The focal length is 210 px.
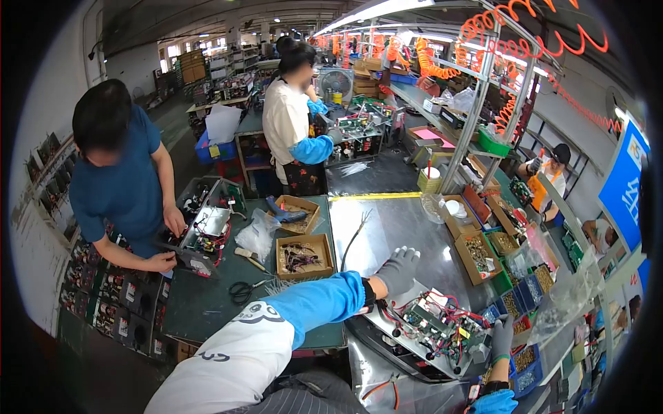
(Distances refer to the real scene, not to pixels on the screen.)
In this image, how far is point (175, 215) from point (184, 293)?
1.039 feet

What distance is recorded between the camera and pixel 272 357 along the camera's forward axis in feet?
0.697

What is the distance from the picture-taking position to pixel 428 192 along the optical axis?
3.687 feet

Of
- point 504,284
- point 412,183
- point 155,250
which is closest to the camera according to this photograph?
point 155,250

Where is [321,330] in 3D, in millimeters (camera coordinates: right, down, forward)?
(-35, 439, 657)

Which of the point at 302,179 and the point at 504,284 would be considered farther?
the point at 302,179

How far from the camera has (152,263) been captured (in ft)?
1.774

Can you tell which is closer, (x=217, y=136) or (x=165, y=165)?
(x=165, y=165)

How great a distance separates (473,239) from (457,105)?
37.52 inches

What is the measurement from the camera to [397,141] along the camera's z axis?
4.901 ft

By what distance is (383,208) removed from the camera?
1.080 m

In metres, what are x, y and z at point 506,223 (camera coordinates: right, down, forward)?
(0.939, 0.092, 0.845)

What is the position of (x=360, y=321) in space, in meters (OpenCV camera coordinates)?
(0.104, 0.413, 0.672)

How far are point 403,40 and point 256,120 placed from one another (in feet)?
5.046

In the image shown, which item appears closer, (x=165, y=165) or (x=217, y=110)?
(x=165, y=165)

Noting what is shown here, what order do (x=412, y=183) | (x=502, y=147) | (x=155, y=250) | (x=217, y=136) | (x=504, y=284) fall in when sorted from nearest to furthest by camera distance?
(x=155, y=250)
(x=504, y=284)
(x=502, y=147)
(x=412, y=183)
(x=217, y=136)

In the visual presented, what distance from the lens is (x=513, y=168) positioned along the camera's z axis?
205.1cm

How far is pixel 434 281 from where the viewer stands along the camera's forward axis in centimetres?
78.5

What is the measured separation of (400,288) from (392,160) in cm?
111.9

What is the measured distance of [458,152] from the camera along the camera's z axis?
0.894 m

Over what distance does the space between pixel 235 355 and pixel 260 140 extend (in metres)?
1.984

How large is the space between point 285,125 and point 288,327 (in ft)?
2.772

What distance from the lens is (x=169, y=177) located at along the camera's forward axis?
0.644 m
